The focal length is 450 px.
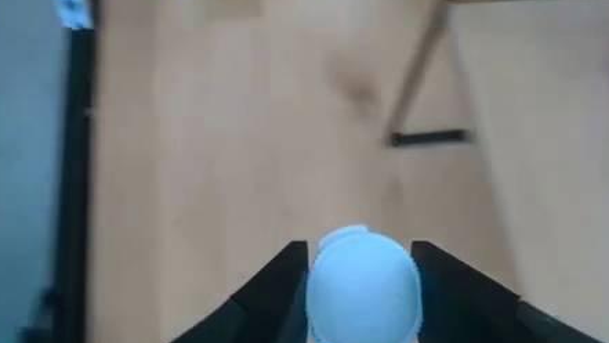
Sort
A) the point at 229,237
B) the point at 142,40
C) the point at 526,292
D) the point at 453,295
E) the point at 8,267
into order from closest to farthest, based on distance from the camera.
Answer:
the point at 453,295 → the point at 526,292 → the point at 229,237 → the point at 142,40 → the point at 8,267

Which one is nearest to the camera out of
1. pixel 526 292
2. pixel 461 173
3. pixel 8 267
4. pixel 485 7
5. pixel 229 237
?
pixel 526 292

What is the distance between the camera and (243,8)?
16.26 inches

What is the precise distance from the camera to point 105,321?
0.313 metres

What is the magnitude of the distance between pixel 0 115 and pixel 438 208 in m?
1.270

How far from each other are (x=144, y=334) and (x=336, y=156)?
192 millimetres

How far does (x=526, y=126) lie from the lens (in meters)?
0.212

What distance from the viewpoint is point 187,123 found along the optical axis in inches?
14.55

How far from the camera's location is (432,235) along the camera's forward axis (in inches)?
13.38

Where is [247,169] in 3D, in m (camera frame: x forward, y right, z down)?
(0.356, -0.044, -0.001)

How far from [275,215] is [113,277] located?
0.125 meters

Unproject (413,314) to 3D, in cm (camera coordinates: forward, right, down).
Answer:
(9.3, 2.3, 3.0)

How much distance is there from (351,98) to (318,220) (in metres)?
0.110

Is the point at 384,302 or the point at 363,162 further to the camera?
the point at 363,162

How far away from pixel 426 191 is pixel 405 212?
2.5cm

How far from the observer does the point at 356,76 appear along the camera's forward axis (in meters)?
0.391

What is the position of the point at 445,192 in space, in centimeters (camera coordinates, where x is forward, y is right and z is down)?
(35.3, 11.2, 1.7)

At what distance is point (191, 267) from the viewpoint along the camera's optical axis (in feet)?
1.072

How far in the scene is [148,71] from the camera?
0.387 meters

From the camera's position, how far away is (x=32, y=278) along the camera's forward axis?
1.052 feet

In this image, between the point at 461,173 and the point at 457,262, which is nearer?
the point at 457,262

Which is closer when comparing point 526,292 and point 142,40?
point 526,292

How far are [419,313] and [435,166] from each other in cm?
28.5
